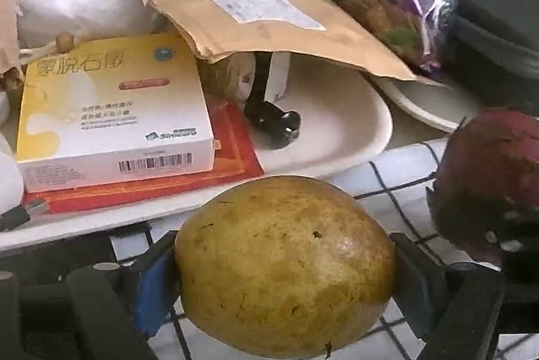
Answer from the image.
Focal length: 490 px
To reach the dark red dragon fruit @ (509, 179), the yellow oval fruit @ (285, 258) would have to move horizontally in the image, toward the right.
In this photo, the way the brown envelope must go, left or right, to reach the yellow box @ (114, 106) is left.
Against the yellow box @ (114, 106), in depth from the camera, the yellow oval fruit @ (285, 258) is closer.
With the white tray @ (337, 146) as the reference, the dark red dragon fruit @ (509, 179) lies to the right in the picture.
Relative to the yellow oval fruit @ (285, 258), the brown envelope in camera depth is farther.
